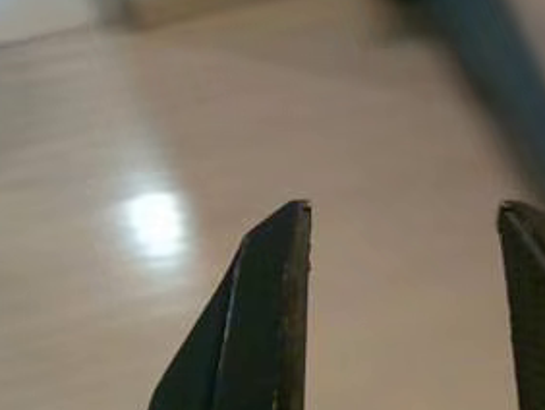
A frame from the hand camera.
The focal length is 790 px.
Operator: Between the surface at (511, 221) and the surface at (277, 234), what's the distance?
Options: 3 cm | 6 cm
Robot: 3 cm
Operator: If I'm looking through this camera, how far away is the surface at (277, 234)?
Options: 14 cm | 10 cm
Robot: 10 cm
Operator: Could you check which is nearer to the camera, the surface at (205, 352) or the surface at (511, 221)?
Options: the surface at (205, 352) | the surface at (511, 221)
Robot: the surface at (205, 352)
